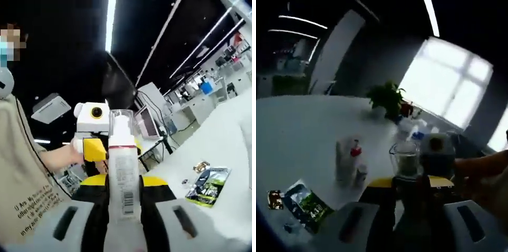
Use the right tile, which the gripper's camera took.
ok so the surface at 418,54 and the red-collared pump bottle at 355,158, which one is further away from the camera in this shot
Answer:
The surface at 418,54.
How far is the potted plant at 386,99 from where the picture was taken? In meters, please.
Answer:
0.99 m.
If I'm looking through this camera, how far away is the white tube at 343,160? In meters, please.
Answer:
0.28 m.
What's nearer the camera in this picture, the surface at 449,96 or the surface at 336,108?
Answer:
The surface at 336,108.
